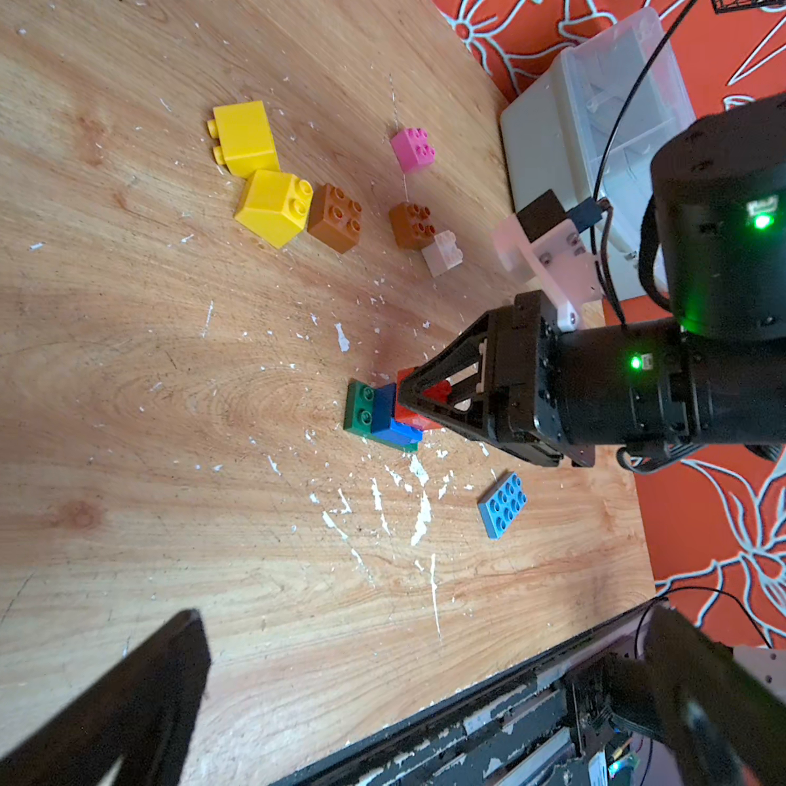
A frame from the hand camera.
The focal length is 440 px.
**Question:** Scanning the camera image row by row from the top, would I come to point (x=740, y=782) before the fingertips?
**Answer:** No

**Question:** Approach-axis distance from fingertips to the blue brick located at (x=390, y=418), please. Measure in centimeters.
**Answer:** Approximately 19.9 cm

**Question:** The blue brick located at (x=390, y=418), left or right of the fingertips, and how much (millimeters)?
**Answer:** 21 mm to the left

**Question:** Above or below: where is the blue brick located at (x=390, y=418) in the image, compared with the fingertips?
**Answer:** Above

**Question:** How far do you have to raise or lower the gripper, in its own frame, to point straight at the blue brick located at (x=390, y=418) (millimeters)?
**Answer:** 72 mm down

